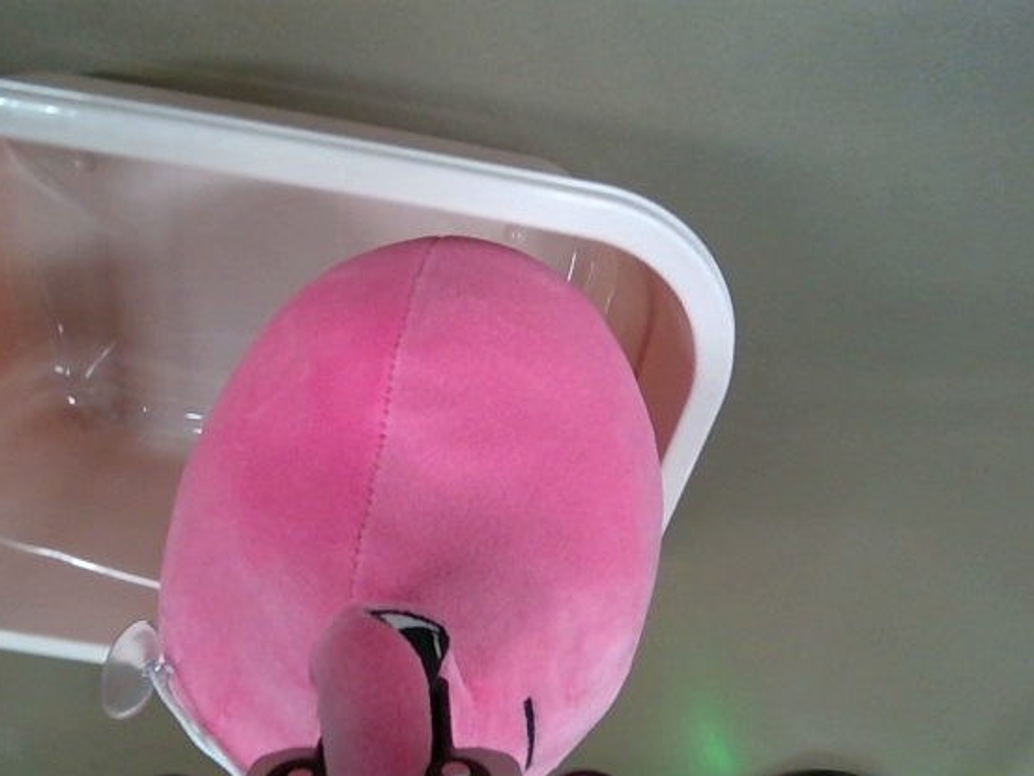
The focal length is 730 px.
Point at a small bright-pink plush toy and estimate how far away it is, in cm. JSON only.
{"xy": [423, 466], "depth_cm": 17.2}
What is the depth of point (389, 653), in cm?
12.4
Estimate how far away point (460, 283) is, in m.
0.194
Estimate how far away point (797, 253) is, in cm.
35.1
